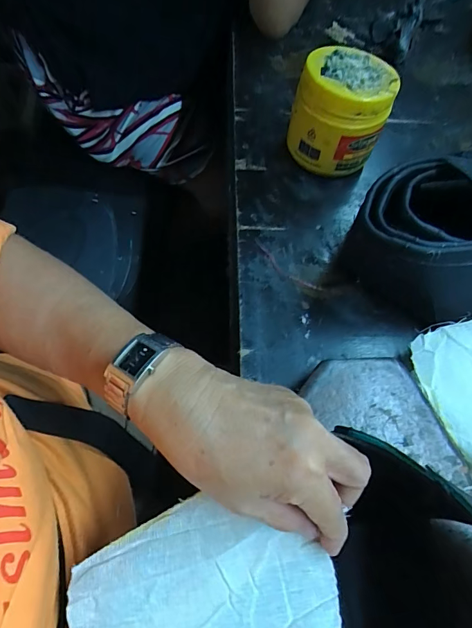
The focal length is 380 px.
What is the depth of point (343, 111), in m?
0.353
